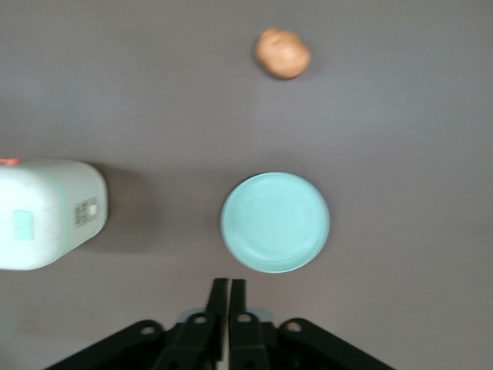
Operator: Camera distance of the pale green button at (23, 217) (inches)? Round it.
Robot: approx. 17 in
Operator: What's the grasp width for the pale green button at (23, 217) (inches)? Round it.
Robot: approx. 1 in
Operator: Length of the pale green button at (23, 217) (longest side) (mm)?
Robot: approx. 45 mm
